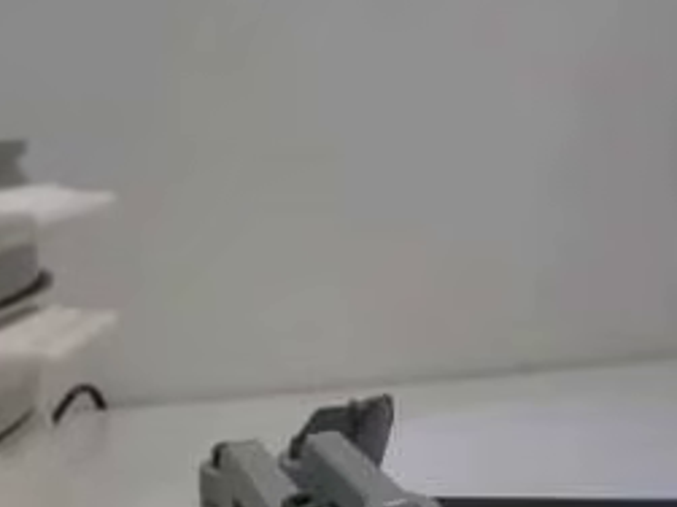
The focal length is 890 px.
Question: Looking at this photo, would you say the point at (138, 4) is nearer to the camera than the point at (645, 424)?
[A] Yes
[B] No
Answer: B

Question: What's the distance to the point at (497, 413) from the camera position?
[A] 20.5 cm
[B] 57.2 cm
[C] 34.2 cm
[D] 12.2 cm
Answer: B

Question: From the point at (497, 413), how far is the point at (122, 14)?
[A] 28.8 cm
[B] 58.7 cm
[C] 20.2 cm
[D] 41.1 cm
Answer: D

